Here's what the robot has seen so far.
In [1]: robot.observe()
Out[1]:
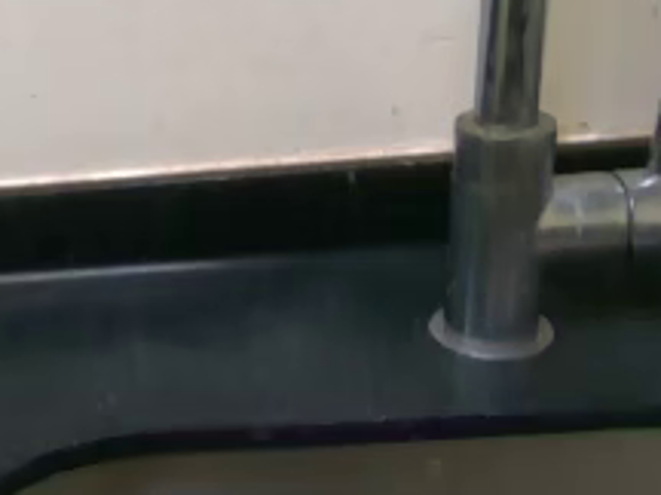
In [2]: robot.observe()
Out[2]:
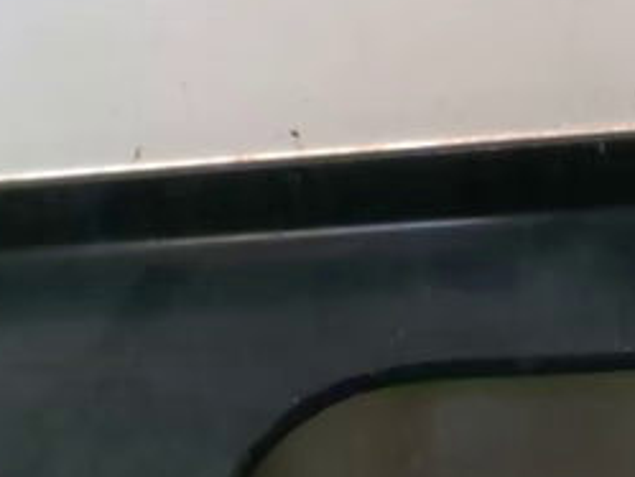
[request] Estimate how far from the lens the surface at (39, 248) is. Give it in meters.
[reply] 0.550
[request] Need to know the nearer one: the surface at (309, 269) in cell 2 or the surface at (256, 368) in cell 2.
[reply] surface at (256, 368) in cell 2
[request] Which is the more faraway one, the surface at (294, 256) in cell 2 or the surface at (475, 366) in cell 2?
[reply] surface at (294, 256) in cell 2
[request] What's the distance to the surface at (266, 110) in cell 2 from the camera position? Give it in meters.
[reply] 0.516
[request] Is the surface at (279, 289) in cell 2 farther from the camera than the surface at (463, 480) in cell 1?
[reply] yes
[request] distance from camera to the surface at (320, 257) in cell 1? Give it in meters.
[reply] 0.509
